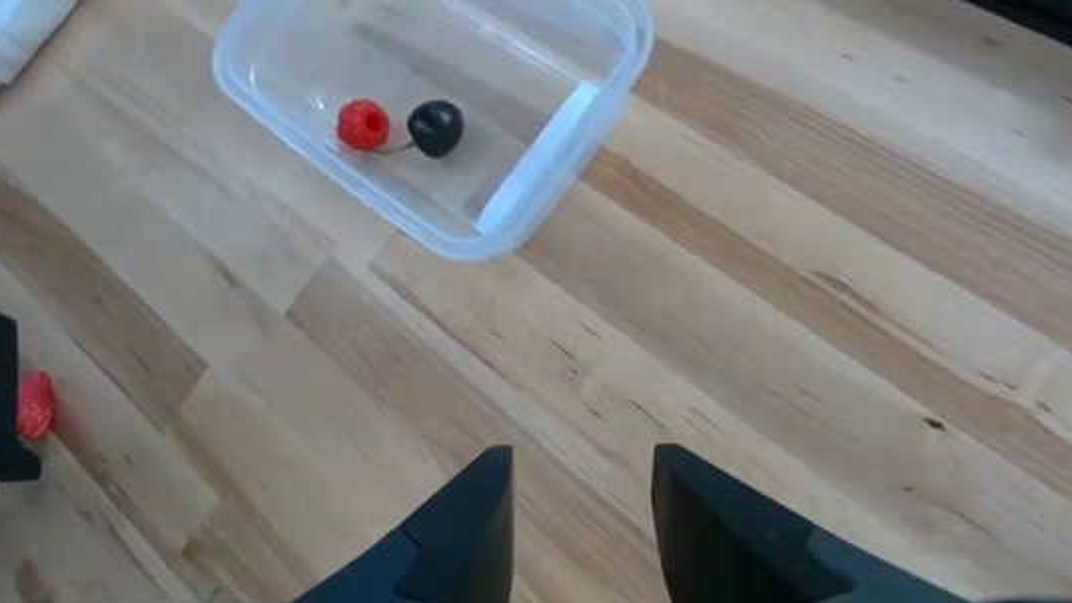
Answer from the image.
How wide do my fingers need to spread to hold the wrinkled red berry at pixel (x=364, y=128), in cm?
2.4 cm.
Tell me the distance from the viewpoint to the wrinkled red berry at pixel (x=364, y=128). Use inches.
11.8 in.
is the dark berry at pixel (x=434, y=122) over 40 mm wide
No.
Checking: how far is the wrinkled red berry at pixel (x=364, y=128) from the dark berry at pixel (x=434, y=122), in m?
0.037 m.
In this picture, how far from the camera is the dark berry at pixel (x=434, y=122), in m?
0.286 m.
